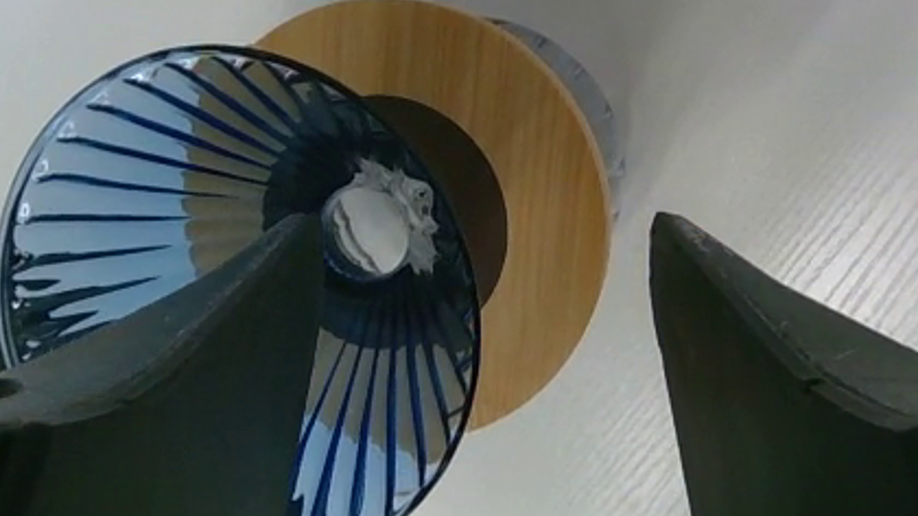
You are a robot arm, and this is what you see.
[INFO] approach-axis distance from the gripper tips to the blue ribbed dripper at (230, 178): 1.3 inches
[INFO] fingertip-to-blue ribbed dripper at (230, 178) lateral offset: 2.2 inches to the left
